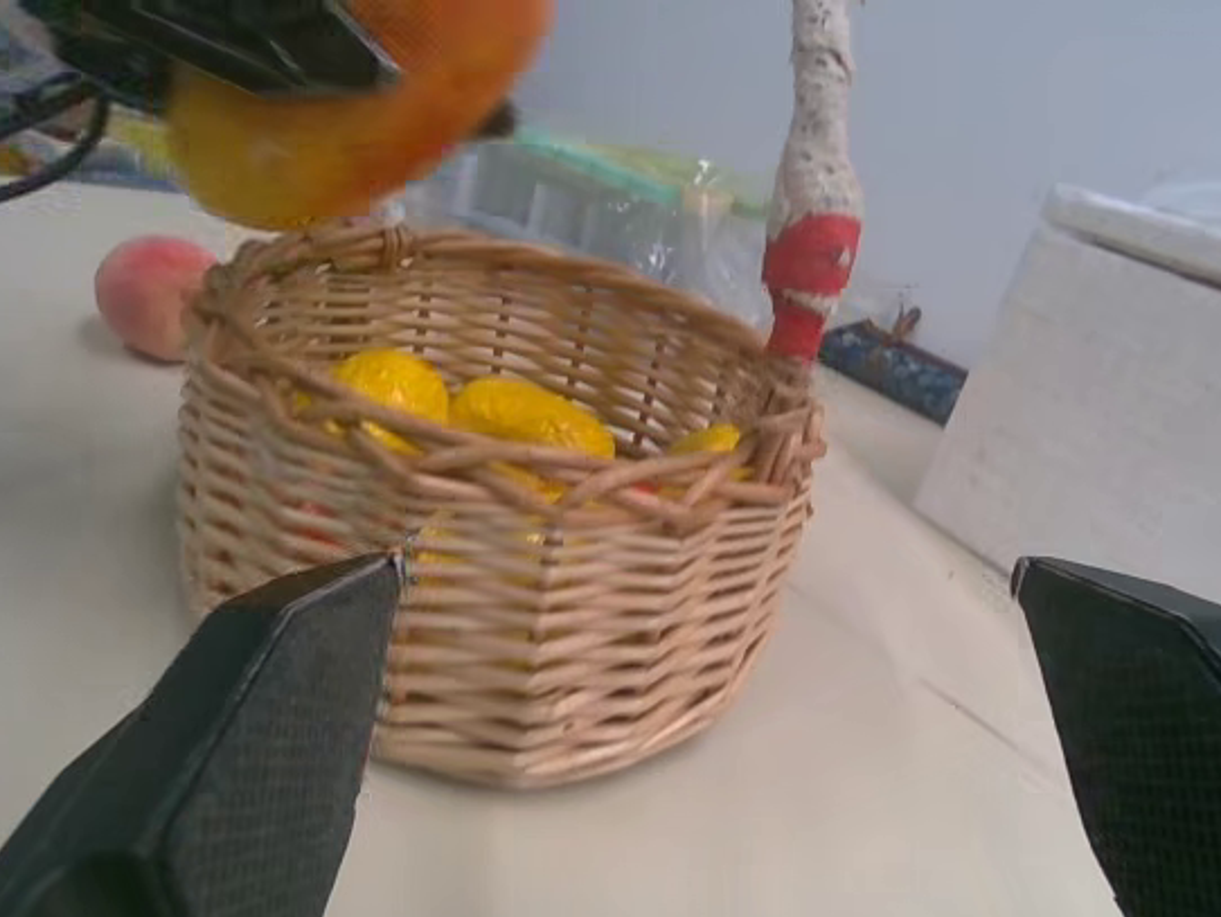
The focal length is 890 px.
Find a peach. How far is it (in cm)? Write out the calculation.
Pixel: (156, 296)
Edges: (128, 349), (167, 234)
Span in pixels = √((167 − 128)² + (349 − 234)²) = 121 px
Real span ≈ 5.5 cm
Depth = focal length × real span ÷ span in pixels = 890 × 5.5 ÷ 121 = 40.5 cm
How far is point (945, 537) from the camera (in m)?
0.520
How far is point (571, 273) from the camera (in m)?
0.357
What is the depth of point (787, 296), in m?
0.219
